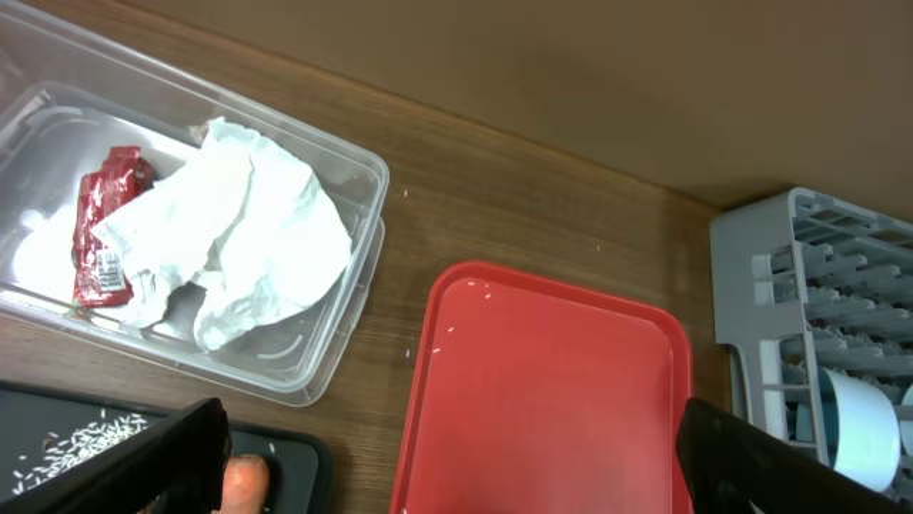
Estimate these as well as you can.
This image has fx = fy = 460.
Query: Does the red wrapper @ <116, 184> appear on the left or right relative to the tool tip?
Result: Horizontally, the red wrapper @ <116, 184> is offset from the gripper to the left.
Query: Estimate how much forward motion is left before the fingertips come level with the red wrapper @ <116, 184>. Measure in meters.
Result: The fingertips would draw even with the red wrapper @ <116, 184> after a forward move of 0.279m.
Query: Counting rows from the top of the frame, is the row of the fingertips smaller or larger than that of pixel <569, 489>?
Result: The row number is smaller for the fingertips.
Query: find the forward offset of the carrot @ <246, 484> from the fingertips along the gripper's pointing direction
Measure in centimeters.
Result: Along the gripper's pointing direction, the carrot @ <246, 484> lies ahead of the fingertips by 15.2cm.
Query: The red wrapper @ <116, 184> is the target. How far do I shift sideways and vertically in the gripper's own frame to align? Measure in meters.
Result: Aligning the claw with the red wrapper @ <116, 184> in the gripper's own frame takes 0.269m to the left and 0.035m down.
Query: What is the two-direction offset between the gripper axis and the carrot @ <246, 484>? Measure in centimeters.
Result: To line the gripper up with the carrot @ <246, 484> in its own frame, it should move 15.0cm to the left and 21.7cm down.
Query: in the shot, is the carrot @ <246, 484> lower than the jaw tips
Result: Yes.
